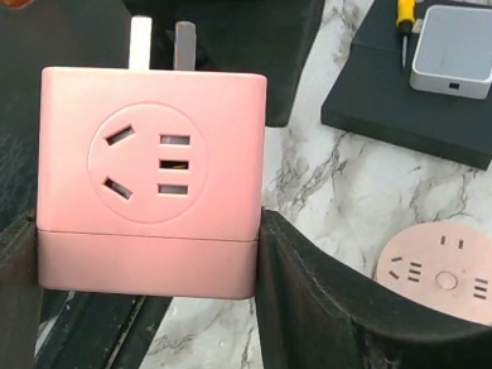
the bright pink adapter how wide 5.7 centimeters
